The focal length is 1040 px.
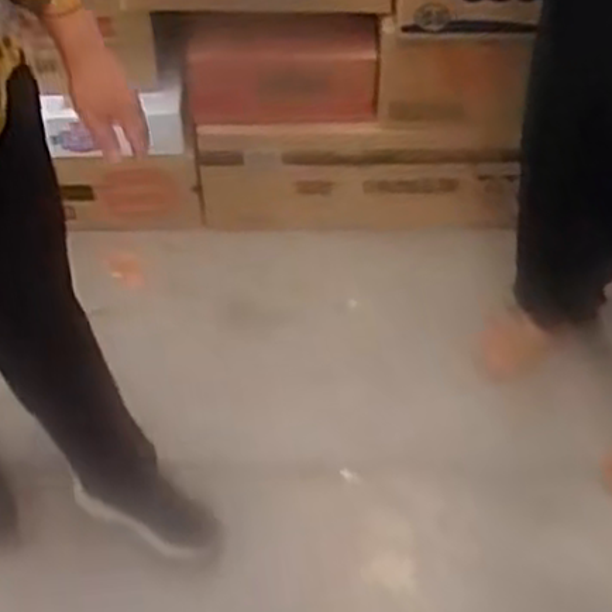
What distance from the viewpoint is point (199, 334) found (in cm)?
180.6

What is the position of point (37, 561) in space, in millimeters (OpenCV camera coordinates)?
(-376, 357, 1531)

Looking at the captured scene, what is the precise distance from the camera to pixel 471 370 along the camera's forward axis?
170.8 cm

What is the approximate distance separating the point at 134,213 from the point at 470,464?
0.762 meters

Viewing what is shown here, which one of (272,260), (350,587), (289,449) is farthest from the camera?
(272,260)

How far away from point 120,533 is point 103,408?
0.198m

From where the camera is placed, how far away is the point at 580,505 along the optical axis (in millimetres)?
1527

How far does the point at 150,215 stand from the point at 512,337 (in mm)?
694

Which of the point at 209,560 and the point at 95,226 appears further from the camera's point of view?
the point at 95,226

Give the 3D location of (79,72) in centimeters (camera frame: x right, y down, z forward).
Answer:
(-22.8, -23.6, 104.9)

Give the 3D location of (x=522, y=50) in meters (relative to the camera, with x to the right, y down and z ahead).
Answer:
(0.333, -0.394, 1.563)

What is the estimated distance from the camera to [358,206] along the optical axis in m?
1.897

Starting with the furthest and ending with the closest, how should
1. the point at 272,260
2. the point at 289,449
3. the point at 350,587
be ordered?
the point at 272,260 → the point at 289,449 → the point at 350,587

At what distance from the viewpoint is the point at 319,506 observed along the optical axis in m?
1.602

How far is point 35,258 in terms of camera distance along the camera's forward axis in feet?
4.568

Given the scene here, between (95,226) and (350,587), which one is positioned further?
(95,226)

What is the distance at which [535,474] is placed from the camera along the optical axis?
1.577m

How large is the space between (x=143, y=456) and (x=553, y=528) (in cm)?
60.0

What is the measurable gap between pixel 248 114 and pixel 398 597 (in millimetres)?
808

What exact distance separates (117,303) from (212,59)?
0.455 metres

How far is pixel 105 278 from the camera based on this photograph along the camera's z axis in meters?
1.845

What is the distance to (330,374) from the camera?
175.0cm
